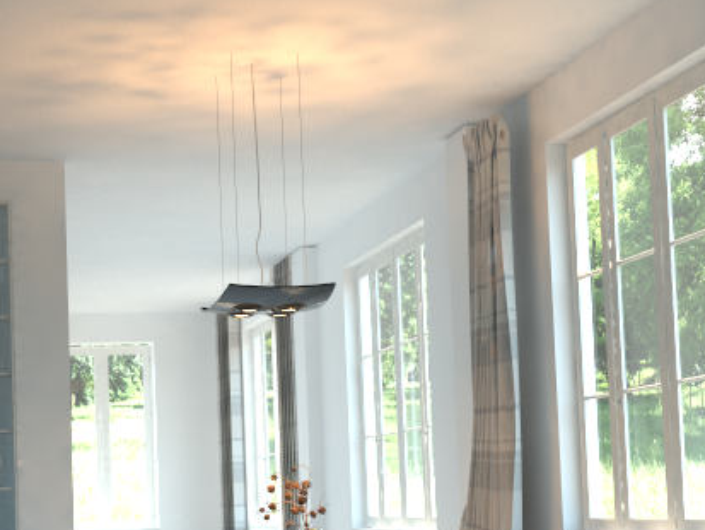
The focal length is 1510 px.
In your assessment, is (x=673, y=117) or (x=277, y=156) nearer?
(x=673, y=117)

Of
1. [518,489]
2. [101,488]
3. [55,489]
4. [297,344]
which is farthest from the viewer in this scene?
[101,488]

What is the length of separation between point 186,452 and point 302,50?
9.59 metres

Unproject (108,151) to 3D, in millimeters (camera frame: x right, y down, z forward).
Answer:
(-1439, -674, 8938)

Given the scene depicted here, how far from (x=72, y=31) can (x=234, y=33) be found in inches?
28.6

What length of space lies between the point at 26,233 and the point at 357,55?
2.66 meters

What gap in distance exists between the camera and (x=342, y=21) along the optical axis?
22.4ft

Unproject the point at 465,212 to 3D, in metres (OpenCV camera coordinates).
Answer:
(0.62, -0.29, 8.79)

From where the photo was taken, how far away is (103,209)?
10.6 meters

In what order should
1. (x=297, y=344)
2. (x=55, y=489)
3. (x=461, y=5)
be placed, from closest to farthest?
(x=461, y=5), (x=55, y=489), (x=297, y=344)

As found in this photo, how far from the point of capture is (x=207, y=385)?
16.4 m

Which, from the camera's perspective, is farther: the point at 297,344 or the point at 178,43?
the point at 297,344

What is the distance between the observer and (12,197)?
29.5 ft

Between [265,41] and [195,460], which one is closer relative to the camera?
[265,41]

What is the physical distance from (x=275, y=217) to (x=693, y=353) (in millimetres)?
5079

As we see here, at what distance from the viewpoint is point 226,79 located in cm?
761

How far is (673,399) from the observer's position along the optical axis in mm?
6857

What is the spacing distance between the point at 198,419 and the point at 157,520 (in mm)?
1179

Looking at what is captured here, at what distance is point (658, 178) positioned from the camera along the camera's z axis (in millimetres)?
7052

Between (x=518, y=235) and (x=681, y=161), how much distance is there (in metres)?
1.62

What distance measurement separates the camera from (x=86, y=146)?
878cm

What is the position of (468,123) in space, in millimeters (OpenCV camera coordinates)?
(640, -785, 8833)

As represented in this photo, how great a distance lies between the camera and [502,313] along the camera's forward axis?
26.3 feet
